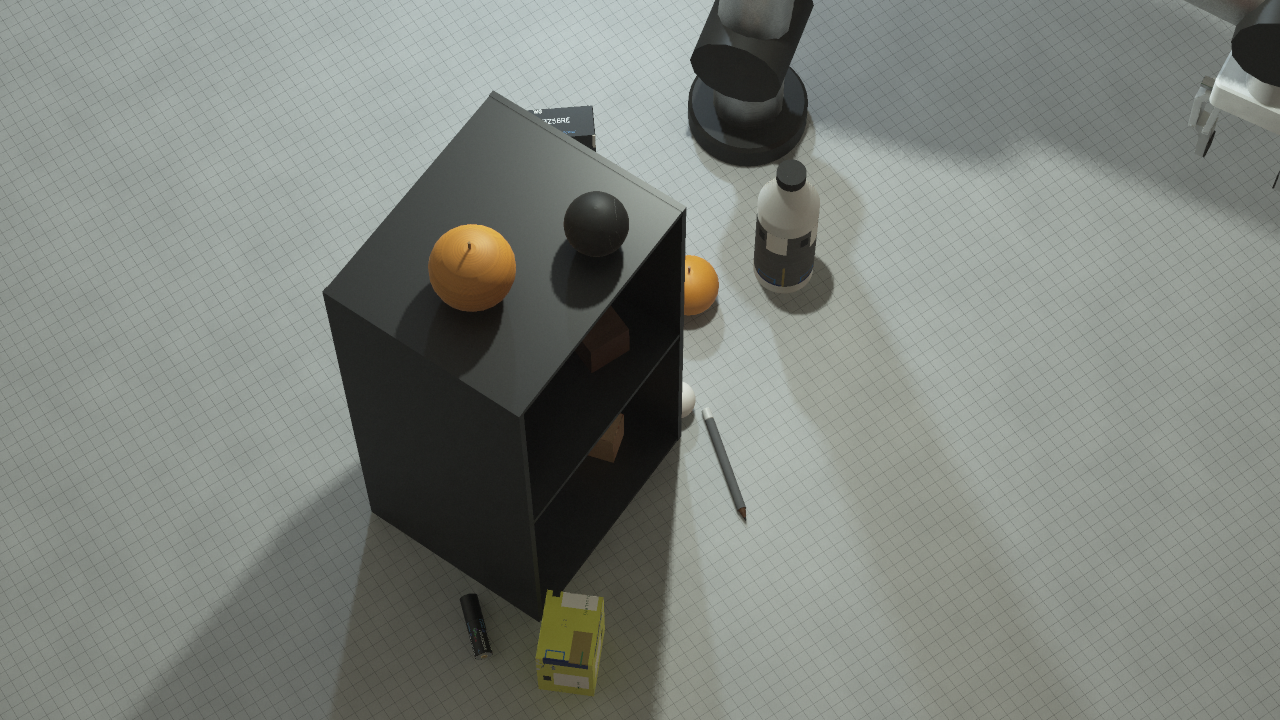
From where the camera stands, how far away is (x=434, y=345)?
7.837 ft

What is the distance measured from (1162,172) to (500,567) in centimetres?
86.0

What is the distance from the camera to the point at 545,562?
2.804 metres

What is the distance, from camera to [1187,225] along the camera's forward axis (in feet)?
9.786

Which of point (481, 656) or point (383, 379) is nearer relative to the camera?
point (383, 379)

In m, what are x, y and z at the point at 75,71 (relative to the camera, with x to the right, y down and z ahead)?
(-0.622, -0.318, 3.075)

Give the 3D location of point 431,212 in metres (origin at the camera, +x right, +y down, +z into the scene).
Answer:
(-0.183, -0.129, 2.447)

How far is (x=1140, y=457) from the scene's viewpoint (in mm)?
2861

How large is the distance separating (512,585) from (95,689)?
425 millimetres

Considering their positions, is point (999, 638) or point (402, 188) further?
point (402, 188)

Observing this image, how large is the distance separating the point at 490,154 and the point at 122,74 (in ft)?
2.473

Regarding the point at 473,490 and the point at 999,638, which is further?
the point at 999,638

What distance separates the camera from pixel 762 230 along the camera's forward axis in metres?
2.855

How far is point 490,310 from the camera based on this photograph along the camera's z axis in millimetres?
2404

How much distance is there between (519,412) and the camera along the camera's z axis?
7.740ft

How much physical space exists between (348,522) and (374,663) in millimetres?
155

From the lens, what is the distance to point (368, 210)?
2.995 metres
